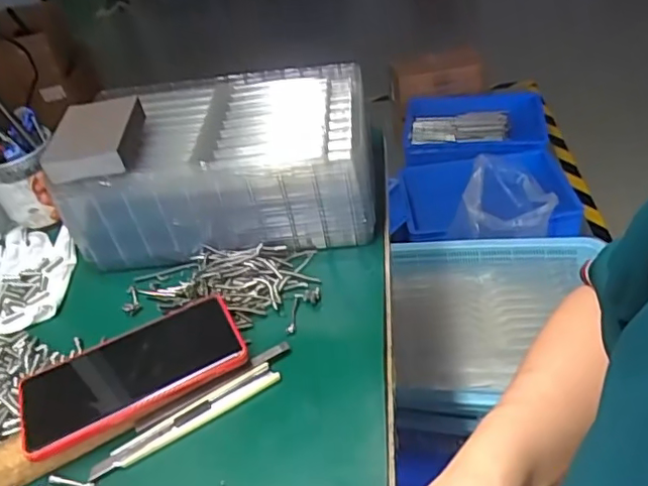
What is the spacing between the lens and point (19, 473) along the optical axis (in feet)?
1.309

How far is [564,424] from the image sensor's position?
29.4 centimetres

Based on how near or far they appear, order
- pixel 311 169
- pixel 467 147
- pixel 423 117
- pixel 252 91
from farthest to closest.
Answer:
1. pixel 423 117
2. pixel 467 147
3. pixel 252 91
4. pixel 311 169

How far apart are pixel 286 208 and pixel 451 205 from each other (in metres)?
1.055

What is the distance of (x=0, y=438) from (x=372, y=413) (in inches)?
10.49

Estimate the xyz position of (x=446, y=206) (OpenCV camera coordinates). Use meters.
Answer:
(0.313, -0.094, 1.502)

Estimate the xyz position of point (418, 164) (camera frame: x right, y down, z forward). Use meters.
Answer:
(0.249, -0.207, 1.556)

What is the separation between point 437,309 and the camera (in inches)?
32.06

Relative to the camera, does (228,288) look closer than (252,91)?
Yes

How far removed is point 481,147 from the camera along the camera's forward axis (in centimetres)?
152.5

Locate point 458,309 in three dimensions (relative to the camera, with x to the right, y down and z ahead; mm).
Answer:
(186, 91, 814)

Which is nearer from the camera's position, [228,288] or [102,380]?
[228,288]

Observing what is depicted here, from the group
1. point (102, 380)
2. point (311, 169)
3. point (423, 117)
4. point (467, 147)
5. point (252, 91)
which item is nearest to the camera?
point (311, 169)

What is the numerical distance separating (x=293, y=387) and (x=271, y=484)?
0.241 ft

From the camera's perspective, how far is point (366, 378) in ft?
1.418

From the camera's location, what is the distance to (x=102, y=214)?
51.0 cm

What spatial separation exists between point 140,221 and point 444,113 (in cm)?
142.7

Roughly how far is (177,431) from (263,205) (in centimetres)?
19.6

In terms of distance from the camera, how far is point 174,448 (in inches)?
15.94

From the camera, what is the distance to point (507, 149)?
1.519 metres

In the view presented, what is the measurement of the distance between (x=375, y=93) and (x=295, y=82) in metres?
1.687

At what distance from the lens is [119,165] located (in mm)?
489

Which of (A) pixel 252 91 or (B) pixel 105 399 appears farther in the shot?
(B) pixel 105 399
